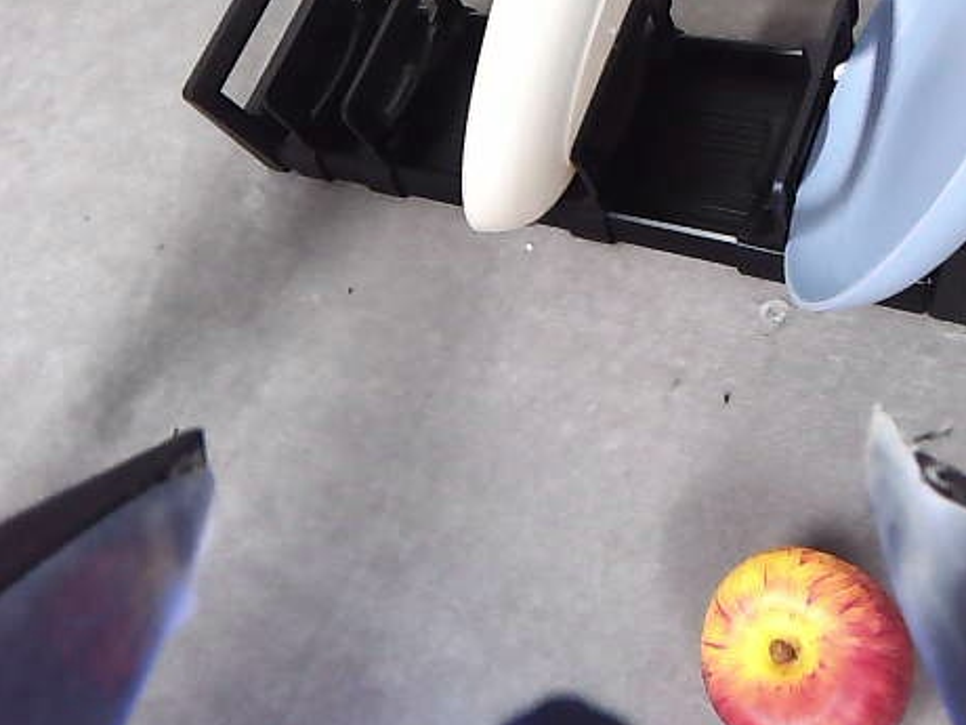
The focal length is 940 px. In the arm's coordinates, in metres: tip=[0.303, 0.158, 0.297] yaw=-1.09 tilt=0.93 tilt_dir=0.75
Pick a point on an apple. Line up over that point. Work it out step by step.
Apple: at (807, 646)
Spot straight below the gripper: (779, 685)
Gap right in the image ~ 0.036 m
Gap up in the image ~ -0.035 m (as if seen from straight overhead; perspective puts the point's pixel above the landing spot)
Image right, in the arm's axes = (cos(yaw), sin(yaw)) = (cos(-1.09), sin(-1.09)) = (0.462, -0.887)
Image up, in the arm's axes = (-sin(yaw), cos(yaw)) = (0.887, 0.462)
Move = gap right * image right + gap up * image up = 0.036 * (0.462, -0.887) + (-0.035) * (0.887, 0.462) = (-0.014, -0.048) m
New position = tip + move = (0.303, 0.158) + (-0.014, -0.048) = (0.289, 0.110) m
Distance to move = sqrt((-0.014)**2 + (-0.048)**2) = 0.050 m
Already lined up (within 0.02 m)? 0.050 >= 0.02, so no
